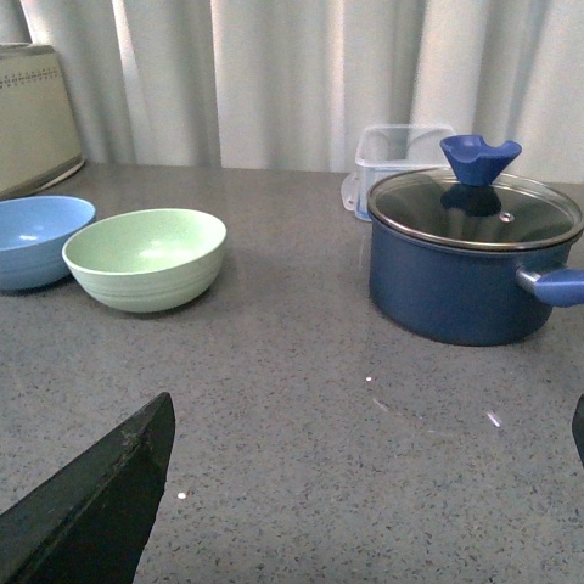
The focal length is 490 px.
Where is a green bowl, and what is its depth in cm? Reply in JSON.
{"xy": [150, 260], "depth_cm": 47.4}
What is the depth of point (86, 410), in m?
0.32
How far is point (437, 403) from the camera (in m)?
0.32
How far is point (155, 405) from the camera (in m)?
0.09
